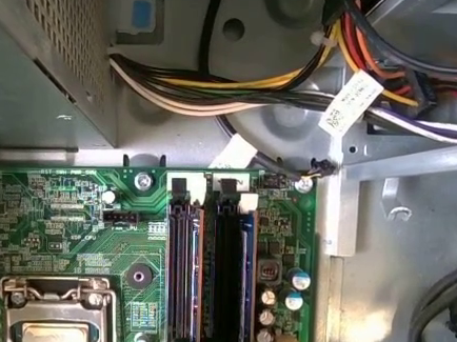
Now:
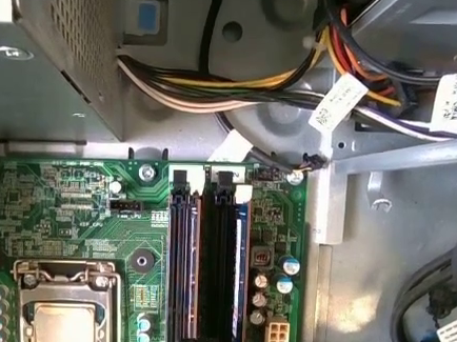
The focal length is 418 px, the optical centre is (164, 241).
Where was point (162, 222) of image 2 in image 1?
[160, 234]
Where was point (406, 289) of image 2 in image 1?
[425, 304]
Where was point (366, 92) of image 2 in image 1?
[382, 91]
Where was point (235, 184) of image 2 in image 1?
[239, 193]
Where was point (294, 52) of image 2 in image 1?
[299, 50]
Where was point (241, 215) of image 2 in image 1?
[247, 226]
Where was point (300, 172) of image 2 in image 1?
[309, 178]
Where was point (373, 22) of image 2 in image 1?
[392, 12]
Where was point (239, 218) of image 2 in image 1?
[244, 229]
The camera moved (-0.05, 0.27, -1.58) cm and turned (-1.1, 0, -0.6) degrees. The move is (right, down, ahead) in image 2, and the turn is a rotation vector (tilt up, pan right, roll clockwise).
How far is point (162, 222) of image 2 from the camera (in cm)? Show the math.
Match in image 1: (160, 234)
Lens distortion: small
With the camera's turn undone = (160, 234) rotated by (1.1, 0, 0.6) degrees = (160, 226)
Shift in y = 226 - 222 = 4 px, too small to triangulate
Depth ≈ 20.7 cm
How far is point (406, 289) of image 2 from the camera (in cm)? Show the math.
Match in image 1: (425, 304)
Lens distortion: small
With the camera's turn undone = (425, 304) rotated by (1.1, 0, 0.6) degrees = (424, 299)
Shift in x = 424 - 406 = 18 px
Pixels from centre = 424 - 164 = 260 px
Depth = (focal length * move right - pixels from centre * move ahead) / shift = (418 * (-0.05) - 260 * (-1.58)) / 18 = (-20.9 - (-410.8)) / 18 = 389.9 / 18 = 21.7 cm
